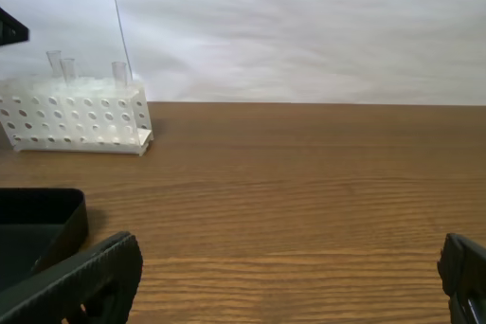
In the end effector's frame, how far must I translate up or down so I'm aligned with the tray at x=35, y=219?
14 centimetres down
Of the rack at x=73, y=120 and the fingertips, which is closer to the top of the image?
The rack at x=73, y=120
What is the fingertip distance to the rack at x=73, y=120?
Around 44 centimetres
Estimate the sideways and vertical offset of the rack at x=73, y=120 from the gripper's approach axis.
30 centimetres to the left, 8 centimetres down
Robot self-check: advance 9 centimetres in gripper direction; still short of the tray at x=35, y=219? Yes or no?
Yes
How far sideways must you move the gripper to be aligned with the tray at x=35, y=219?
27 centimetres to the left
